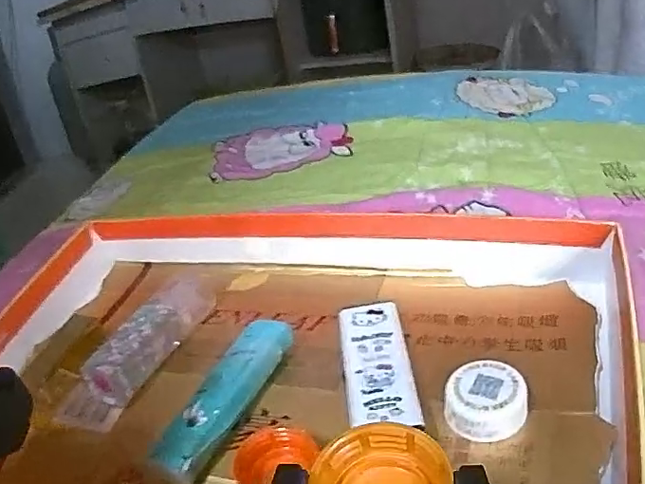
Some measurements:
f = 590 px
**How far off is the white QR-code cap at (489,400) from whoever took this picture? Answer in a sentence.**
In camera coordinates, the white QR-code cap at (489,400) has a depth of 20 cm.

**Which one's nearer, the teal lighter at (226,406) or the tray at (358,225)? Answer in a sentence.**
Of the teal lighter at (226,406) and the tray at (358,225), the camera is closer to the teal lighter.

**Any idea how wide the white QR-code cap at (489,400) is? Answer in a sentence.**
Measured across, the white QR-code cap at (489,400) comes to 3 cm.

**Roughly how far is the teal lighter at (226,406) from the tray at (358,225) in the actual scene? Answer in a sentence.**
In the real scene, the teal lighter at (226,406) and the tray at (358,225) are separated by 11 cm, point to point.

